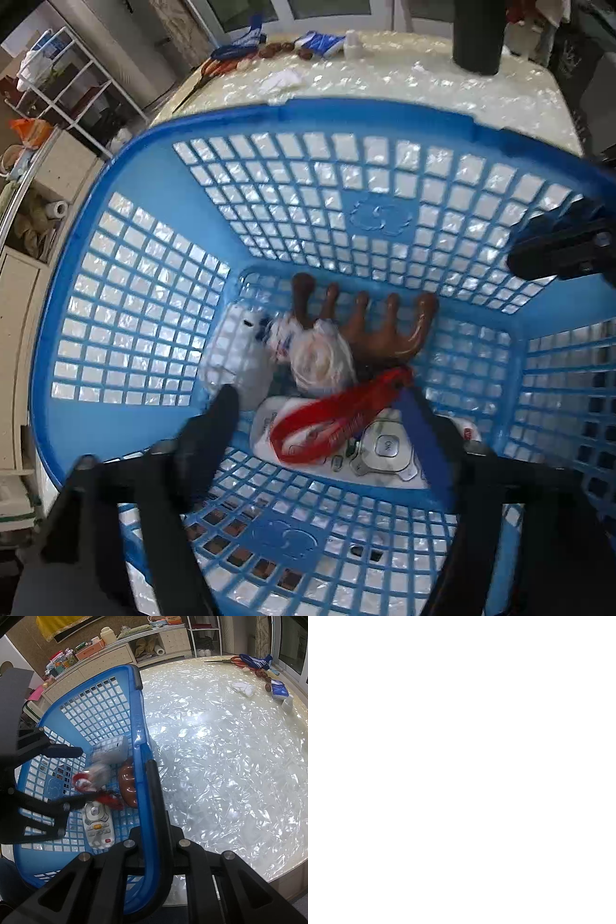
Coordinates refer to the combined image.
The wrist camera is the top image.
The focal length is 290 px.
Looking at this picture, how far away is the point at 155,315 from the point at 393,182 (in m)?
0.152

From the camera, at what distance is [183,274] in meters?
0.179

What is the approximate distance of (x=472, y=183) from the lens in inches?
3.21

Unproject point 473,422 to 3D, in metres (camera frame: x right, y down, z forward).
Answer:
(0.106, 0.074, 0.155)

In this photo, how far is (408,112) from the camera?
0.067m

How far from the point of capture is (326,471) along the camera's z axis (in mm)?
140

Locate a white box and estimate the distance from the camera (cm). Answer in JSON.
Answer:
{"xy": [235, 350], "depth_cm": 16.7}

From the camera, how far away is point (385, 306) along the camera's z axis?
18.1 centimetres

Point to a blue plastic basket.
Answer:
(70,294)

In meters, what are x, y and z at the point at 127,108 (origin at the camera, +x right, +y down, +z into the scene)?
(-1.025, -1.112, 1.091)

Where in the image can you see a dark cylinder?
[478, 33]

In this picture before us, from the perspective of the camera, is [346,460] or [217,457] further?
[346,460]

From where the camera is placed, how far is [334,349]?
0.484 ft

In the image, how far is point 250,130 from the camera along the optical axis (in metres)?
0.088

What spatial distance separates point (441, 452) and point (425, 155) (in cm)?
9.0

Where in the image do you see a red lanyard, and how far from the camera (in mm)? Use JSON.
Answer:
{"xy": [331, 421], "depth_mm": 135}

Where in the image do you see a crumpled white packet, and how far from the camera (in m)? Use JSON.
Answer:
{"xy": [317, 353], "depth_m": 0.148}

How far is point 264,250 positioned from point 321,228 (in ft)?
0.199

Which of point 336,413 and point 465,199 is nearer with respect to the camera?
point 465,199

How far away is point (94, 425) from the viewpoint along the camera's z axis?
0.117 m

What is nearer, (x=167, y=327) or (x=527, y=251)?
(x=527, y=251)

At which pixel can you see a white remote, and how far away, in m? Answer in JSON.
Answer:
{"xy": [386, 449], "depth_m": 0.135}

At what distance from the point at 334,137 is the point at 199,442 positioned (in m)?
0.105
